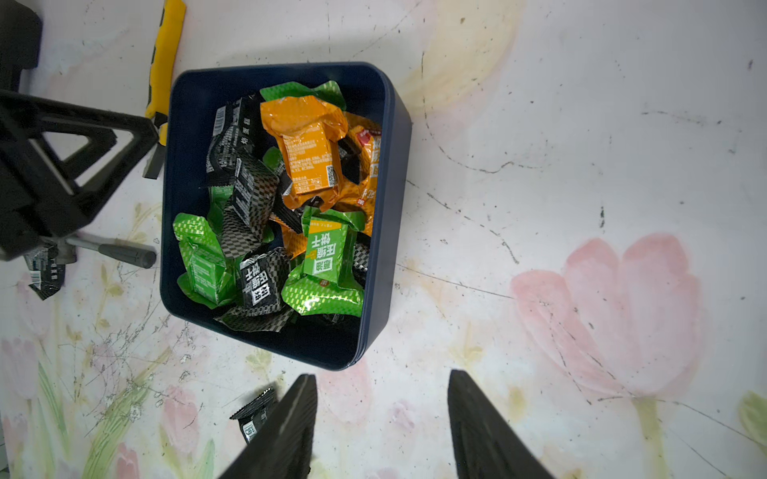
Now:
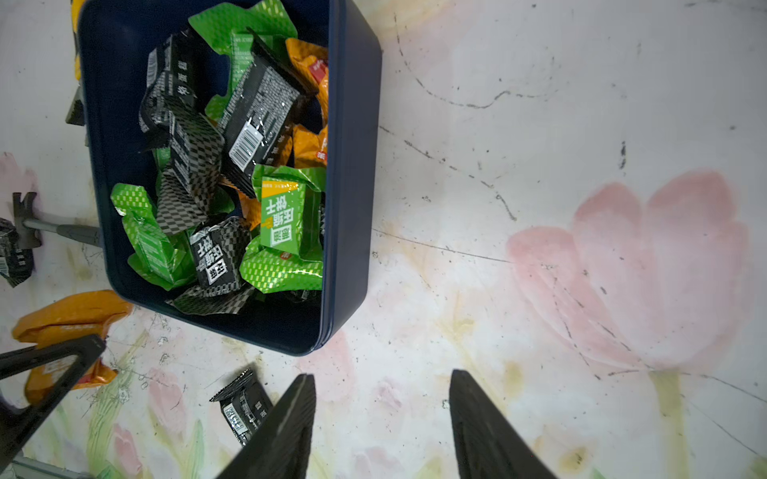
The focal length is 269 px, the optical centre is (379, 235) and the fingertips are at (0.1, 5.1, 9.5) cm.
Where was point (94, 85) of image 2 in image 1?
[174, 131]
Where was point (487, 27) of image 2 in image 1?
[495, 114]
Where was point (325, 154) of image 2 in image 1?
[364, 201]
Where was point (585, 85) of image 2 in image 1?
[571, 162]
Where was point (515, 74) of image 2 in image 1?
[518, 150]
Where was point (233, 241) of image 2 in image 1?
[276, 268]
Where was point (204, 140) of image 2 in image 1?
[264, 180]
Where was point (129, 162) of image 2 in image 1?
[190, 195]
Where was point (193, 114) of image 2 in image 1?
[255, 160]
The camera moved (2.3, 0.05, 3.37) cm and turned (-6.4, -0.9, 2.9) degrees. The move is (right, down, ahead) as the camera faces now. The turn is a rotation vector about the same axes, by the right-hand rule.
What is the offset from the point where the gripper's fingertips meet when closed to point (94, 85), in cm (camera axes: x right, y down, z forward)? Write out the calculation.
In image 1: (174, 131)
Lens distortion: small
Without the rotation = (174, 131) rotated by (6.4, 0.9, -2.9) degrees = (165, 107)
Disparity in x = 165 − 94 = 71 px
Pixels from centre = 165 − 379 = -214 px
Depth = (focal length × move right − pixels from centre × move ahead) / disparity = (269 × 2.3 − (-214) × 3.37) / 71 = (618.7 − (-721.18)) / 71 = 1339.88 / 71 = 18.9 cm
Right of the camera ≈ -20.1 cm
Down from the camera ≈ -9.9 cm
Offset = (right, down, depth) − fingertips = (-20.1, -9.9, 18.9) − (0.1, 5.1, 9.5) = (-20.2, -15.0, 9.4) cm
Between the fingers? no
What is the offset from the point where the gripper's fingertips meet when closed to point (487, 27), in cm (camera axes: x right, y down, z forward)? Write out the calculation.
In image 1: (495, 114)
Lens distortion: small
Without the rotation = (495, 114) rotated by (6.4, 0.9, -2.9) degrees = (500, 68)
Disparity in y = 68 − 27 = 41 px
Pixels from centre = 68 − 235 = -167 px
Depth = (focal length × move down − pixels from centre × move ahead) / disparity = (269 × 0.05 − (-167) × 3.37) / 41 = (13.45 − (-562.79)) / 41 = 576.24 / 41 = 14.1 cm
Right of the camera ≈ 5.6 cm
Down from the camera ≈ -10.2 cm
Offset = (right, down, depth) − fingertips = (5.6, -10.2, 14.1) − (0.1, 5.1, 9.5) = (5.5, -15.3, 4.6) cm
Between the fingers? no
